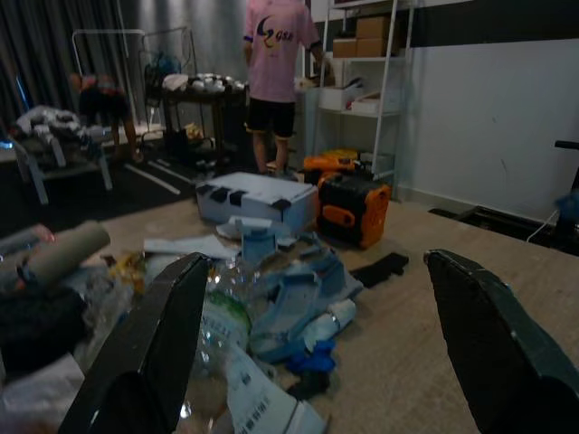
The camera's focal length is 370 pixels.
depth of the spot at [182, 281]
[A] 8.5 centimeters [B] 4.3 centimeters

A

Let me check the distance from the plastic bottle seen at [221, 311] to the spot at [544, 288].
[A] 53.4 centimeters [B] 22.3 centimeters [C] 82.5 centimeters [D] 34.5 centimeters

D

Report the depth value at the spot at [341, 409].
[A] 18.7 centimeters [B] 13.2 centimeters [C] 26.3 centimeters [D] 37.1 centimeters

C

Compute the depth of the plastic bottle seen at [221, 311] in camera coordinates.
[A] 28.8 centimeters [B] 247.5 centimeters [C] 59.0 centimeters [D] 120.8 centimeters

A

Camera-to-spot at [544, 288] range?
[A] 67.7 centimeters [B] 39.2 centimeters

B

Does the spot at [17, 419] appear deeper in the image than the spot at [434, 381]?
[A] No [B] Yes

A

